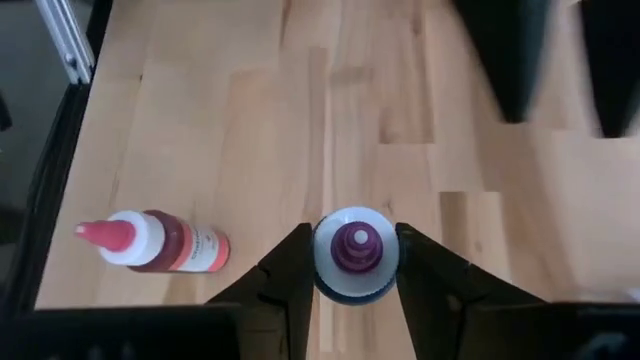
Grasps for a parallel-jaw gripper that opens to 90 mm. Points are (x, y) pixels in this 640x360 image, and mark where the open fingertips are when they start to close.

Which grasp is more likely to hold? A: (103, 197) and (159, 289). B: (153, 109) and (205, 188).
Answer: A

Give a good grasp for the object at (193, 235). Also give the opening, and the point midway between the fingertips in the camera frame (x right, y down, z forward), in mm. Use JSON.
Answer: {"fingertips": [[125, 196], [146, 281]], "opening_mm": 48, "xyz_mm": [-98, 29, 165]}

